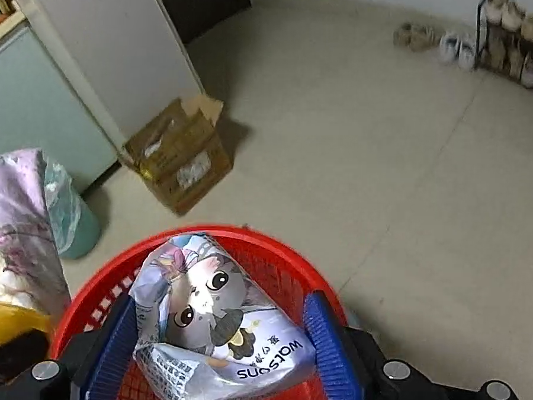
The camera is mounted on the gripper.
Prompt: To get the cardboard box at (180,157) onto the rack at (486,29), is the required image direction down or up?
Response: up

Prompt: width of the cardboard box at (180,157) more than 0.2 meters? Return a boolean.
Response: true

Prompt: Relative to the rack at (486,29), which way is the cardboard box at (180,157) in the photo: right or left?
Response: left

